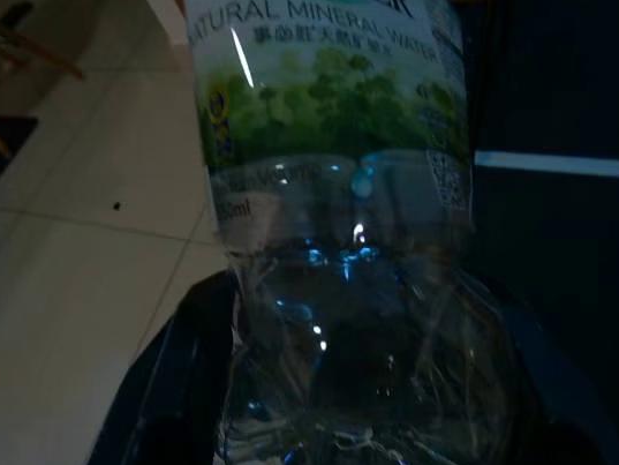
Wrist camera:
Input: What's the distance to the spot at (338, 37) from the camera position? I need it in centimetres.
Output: 6.9
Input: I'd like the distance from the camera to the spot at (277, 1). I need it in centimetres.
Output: 6.9
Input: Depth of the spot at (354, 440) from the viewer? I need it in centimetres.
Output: 8.7
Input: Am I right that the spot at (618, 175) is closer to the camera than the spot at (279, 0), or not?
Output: nope
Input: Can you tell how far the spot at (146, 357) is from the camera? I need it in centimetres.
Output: 8.2
